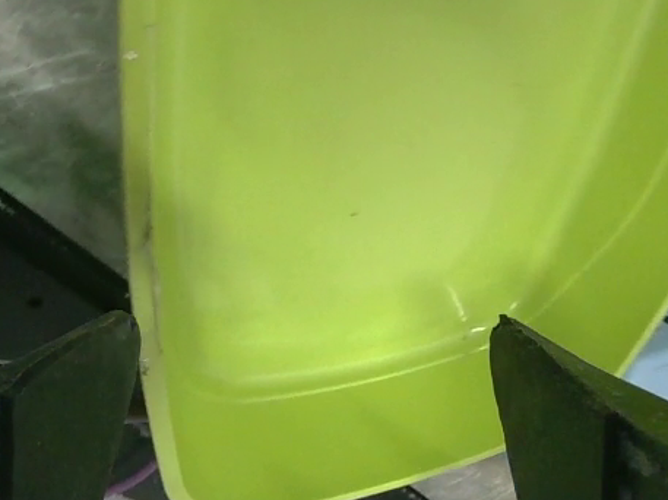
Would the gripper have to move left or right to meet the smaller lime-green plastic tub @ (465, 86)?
right
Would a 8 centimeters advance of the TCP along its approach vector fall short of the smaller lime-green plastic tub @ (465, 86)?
yep
